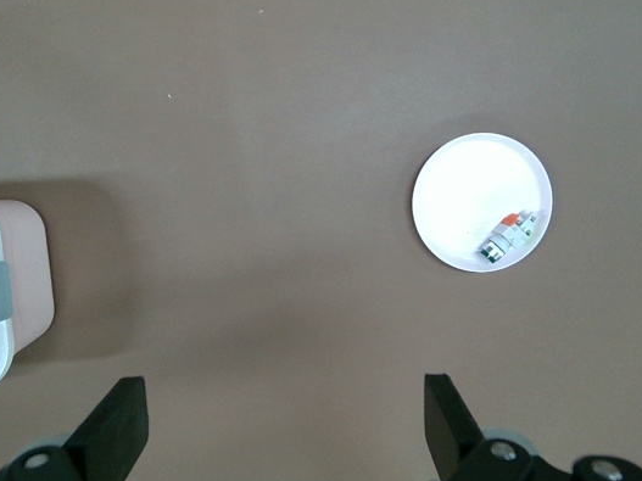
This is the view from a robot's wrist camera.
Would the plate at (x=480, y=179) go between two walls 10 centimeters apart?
No.

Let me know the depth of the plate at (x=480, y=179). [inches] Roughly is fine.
25 inches.

